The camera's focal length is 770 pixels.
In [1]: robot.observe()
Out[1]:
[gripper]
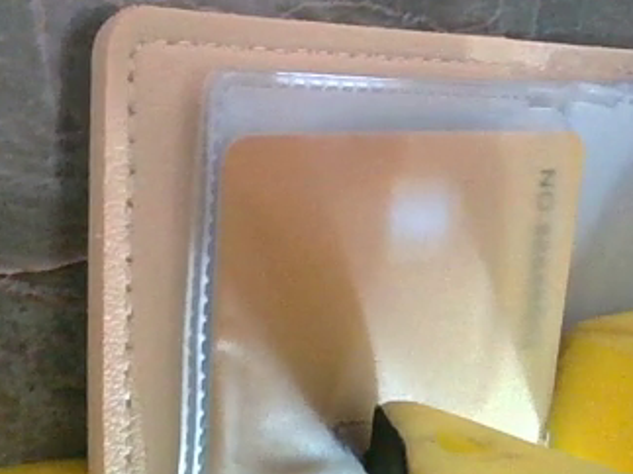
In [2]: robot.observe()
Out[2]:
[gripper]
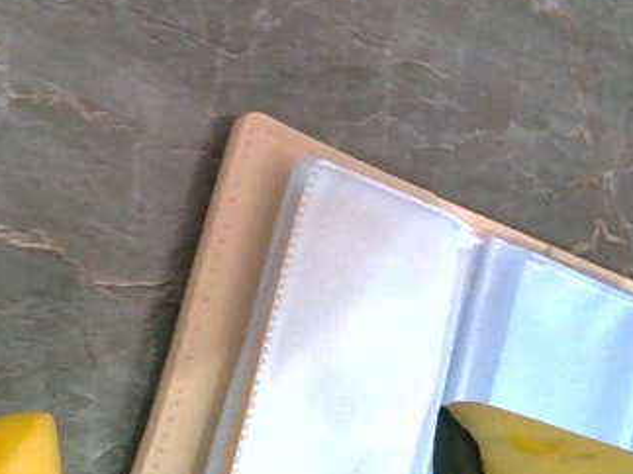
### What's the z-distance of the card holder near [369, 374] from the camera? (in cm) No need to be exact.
18 cm

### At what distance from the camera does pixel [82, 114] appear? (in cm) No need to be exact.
14 cm

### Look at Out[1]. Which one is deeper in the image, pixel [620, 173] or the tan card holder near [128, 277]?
Pixel [620, 173]

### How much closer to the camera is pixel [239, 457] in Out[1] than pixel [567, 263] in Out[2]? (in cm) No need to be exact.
13 cm

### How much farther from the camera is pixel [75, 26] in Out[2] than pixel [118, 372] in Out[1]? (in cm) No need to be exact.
6 cm

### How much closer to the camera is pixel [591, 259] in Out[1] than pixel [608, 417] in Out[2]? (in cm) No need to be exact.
11 cm

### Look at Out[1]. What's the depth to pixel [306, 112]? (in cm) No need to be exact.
9 cm

